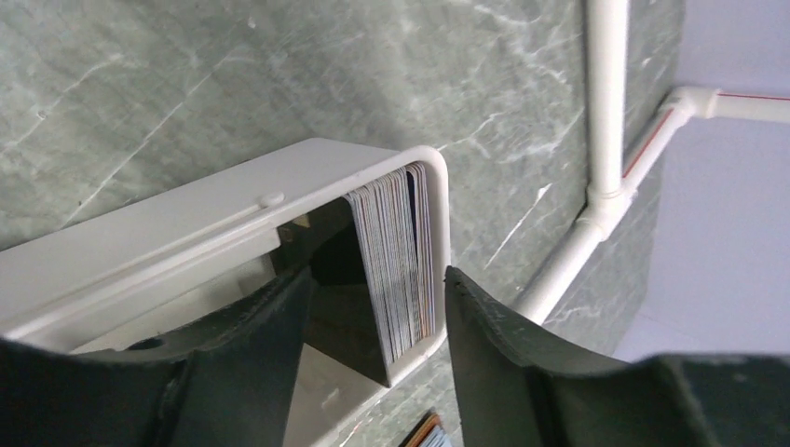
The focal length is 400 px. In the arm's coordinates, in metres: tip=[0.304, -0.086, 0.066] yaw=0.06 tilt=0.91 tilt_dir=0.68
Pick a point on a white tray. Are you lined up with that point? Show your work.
White tray: pixel (186, 233)
Going straight down, the gripper lands at: (377, 273)
Error right in the image ~ -0.059 m
Error up in the image ~ 0.033 m
Image right, in the arm's axes = (cos(yaw), sin(yaw)) = (cos(0.06), sin(0.06)) = (0.998, 0.060)
Image up, in the arm's axes = (-sin(yaw), cos(yaw)) = (-0.060, 0.998)
Move = error right * image right + error up * image up = -0.059 * (0.998, 0.060) + 0.033 * (-0.060, 0.998) = (-0.061, 0.029) m
Target = tip + move = (0.304, -0.086) + (-0.061, 0.029) = (0.243, -0.057) m
Length of the move = sqrt((-0.061)**2 + 0.029**2) = 0.068 m
Lined up (within 0.02 m)? 0.068 >= 0.02, so no
